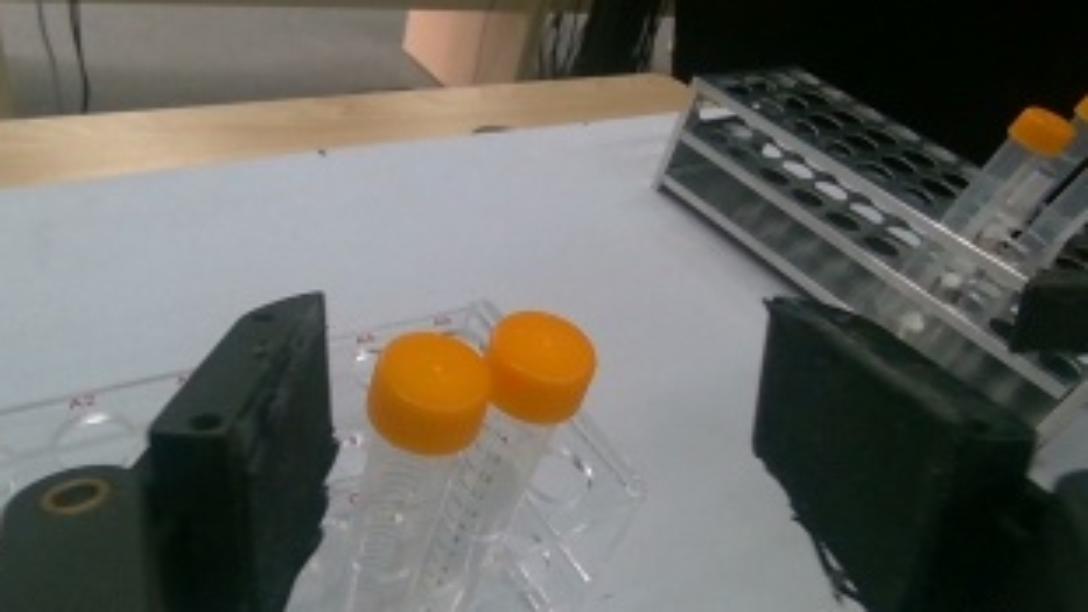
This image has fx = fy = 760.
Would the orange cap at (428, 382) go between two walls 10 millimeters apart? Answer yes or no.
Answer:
no
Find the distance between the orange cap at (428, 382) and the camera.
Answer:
129 millimeters
